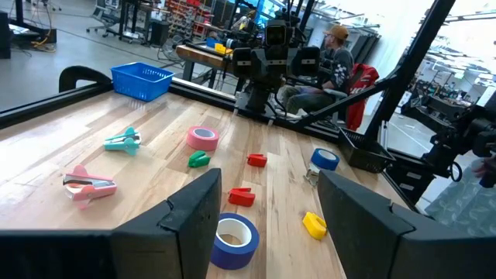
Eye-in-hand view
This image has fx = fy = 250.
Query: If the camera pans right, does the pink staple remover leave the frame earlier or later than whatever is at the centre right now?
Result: earlier
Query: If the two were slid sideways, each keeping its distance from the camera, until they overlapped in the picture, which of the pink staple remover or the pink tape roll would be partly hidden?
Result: the pink tape roll
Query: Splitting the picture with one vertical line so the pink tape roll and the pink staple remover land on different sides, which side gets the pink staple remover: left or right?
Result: left
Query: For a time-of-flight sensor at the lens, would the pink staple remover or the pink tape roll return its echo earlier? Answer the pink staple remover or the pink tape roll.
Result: the pink staple remover
